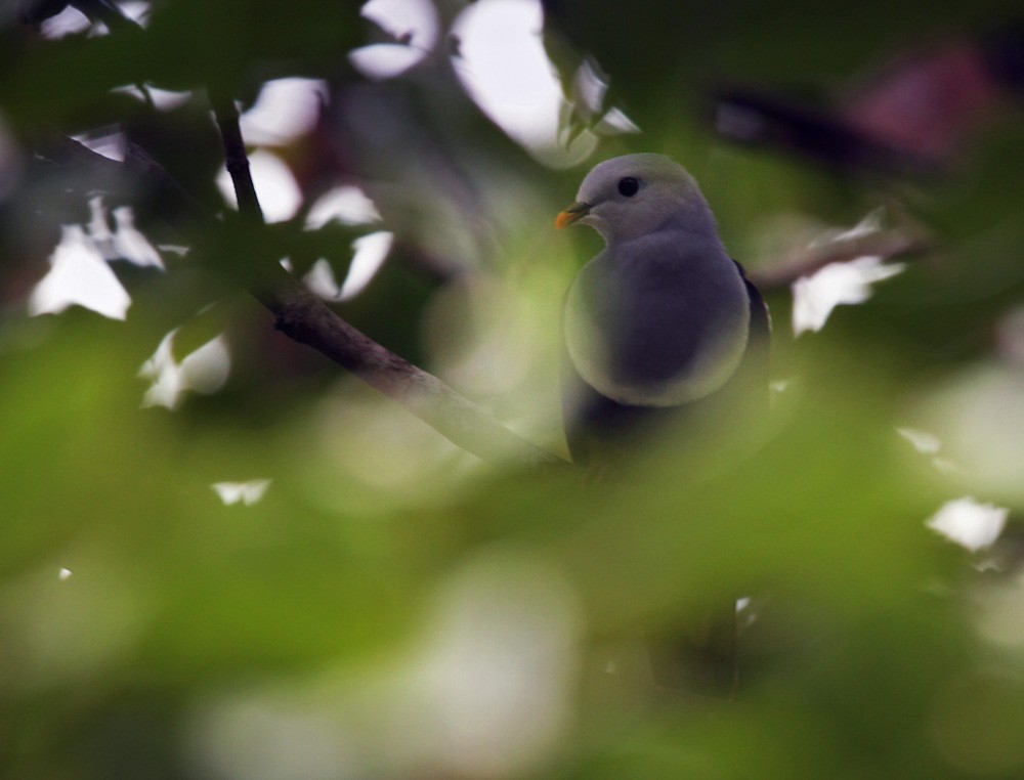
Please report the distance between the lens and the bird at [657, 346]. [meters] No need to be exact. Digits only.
1.01
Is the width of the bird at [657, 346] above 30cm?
nope
